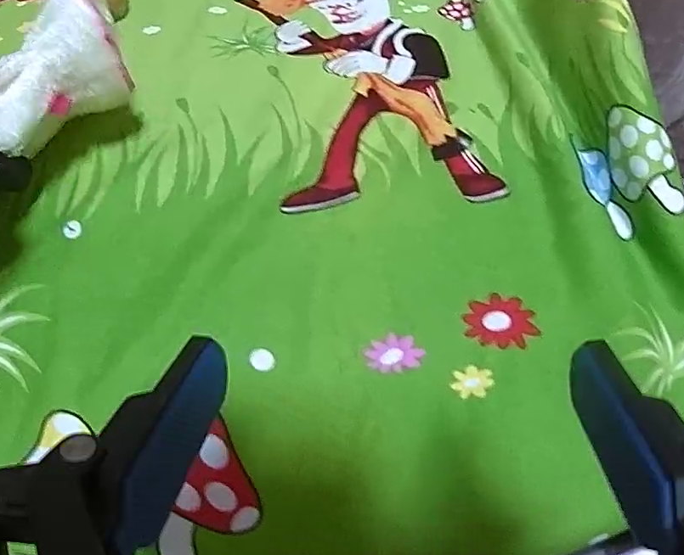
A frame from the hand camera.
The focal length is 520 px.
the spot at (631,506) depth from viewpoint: 0.08 metres
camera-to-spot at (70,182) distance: 0.26 metres
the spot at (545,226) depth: 0.26 metres
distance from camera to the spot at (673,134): 0.70 metres
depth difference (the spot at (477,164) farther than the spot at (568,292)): 0.04 metres
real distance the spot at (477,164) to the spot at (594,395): 0.20 metres
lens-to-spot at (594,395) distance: 0.10 metres
